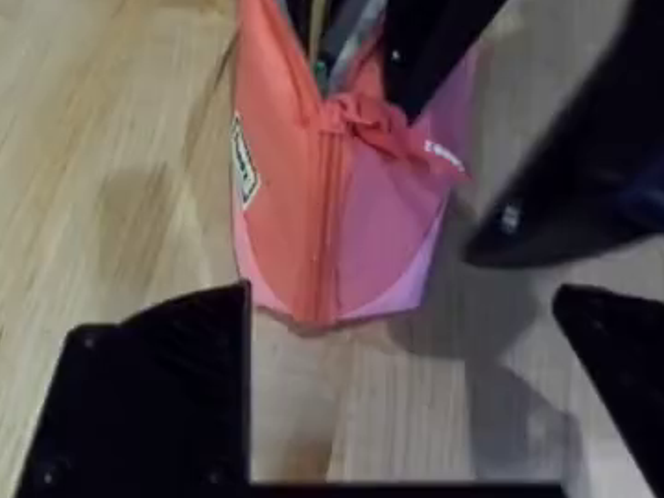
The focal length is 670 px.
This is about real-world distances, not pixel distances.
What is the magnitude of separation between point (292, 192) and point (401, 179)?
1.54 inches

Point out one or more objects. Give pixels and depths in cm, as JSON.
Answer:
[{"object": "bag", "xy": [332, 185], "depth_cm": 22.6}]

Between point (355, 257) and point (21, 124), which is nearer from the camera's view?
point (355, 257)

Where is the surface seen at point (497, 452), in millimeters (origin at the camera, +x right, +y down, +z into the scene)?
(65, 81, 277)

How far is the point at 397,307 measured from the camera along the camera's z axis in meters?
0.283

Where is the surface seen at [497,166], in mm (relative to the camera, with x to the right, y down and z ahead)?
(79, -40, 336)

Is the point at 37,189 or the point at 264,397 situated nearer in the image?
the point at 264,397

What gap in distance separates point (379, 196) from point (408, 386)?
0.292 ft

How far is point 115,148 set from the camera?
12.50 inches

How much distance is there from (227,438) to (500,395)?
0.197 m

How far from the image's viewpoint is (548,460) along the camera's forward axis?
0.278 metres

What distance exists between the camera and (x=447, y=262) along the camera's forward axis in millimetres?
311

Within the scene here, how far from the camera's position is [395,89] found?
0.226m

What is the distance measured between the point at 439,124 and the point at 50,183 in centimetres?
18.0

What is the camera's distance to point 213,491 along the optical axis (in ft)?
0.334

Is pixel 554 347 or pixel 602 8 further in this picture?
pixel 602 8

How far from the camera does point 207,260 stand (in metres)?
0.298

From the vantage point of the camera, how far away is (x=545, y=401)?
289 mm
